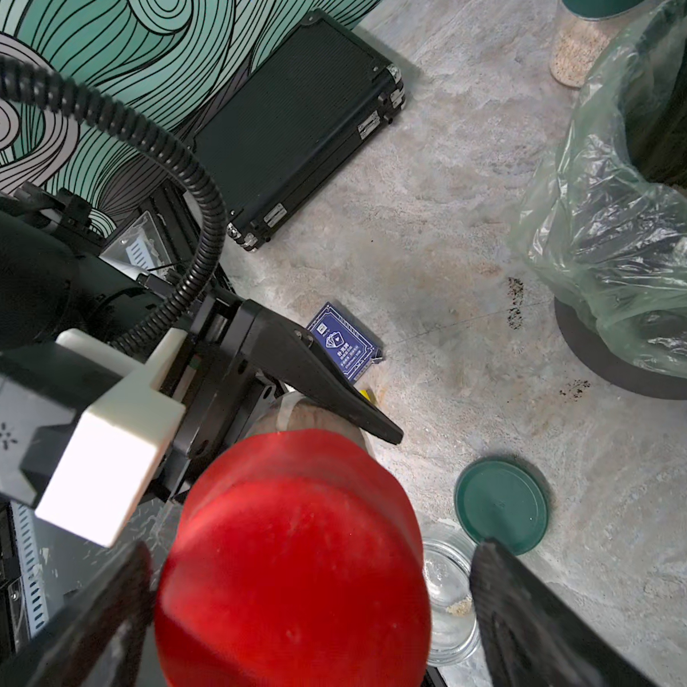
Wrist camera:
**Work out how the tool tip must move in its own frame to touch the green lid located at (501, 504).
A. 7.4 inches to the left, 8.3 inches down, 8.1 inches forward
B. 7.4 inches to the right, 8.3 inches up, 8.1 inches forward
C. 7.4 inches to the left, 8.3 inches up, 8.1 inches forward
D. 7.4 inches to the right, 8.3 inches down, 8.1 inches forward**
D. 7.4 inches to the right, 8.3 inches down, 8.1 inches forward

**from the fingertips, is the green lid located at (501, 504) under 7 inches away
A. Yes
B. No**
B. No

